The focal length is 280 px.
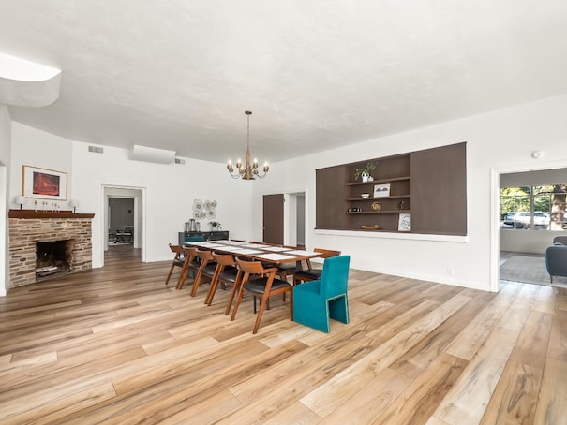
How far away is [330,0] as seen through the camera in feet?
6.92

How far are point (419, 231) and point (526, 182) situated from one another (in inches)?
236

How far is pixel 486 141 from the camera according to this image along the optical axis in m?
4.32

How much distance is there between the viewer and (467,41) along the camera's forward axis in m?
2.57

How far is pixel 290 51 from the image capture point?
109 inches

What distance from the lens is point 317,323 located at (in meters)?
2.85

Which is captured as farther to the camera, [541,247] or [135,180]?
[541,247]

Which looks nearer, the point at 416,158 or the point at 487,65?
the point at 487,65

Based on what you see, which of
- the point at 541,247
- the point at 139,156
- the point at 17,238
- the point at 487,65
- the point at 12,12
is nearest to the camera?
the point at 12,12

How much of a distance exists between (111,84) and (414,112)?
13.9ft

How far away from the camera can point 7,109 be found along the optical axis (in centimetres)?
433

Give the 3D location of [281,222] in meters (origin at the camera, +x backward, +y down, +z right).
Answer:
(-7.94, 0.28, -0.05)

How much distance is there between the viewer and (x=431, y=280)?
489 cm

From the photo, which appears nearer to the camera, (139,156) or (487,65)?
(487,65)

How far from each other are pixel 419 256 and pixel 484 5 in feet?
13.0

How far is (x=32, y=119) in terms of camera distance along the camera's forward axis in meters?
4.83

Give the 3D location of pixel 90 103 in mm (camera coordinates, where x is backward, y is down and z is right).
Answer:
(-4047, -1558, -2752)

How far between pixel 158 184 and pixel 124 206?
8.03 meters

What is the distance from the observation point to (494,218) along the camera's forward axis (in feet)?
13.9

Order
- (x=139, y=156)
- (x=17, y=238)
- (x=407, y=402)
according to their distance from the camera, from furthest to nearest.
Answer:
(x=139, y=156) → (x=17, y=238) → (x=407, y=402)

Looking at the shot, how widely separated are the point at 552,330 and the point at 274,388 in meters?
2.95

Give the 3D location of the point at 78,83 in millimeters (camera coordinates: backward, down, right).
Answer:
(-3455, -1569, -2496)

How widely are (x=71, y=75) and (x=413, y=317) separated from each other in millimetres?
4817
